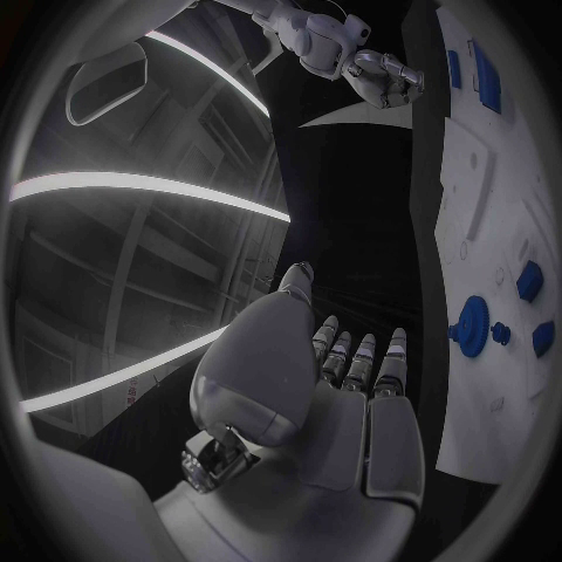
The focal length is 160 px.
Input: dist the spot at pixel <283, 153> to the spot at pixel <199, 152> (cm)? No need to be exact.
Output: ~116 cm
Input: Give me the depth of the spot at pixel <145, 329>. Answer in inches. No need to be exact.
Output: Estimated at 68 in.
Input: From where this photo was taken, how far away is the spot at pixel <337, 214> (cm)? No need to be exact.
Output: Approximately 139 cm.
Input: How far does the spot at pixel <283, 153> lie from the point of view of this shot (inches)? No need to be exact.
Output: Depth: 49 in.
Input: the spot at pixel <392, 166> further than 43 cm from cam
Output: yes
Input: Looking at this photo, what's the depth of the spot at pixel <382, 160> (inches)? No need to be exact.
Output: Approximately 36 in.
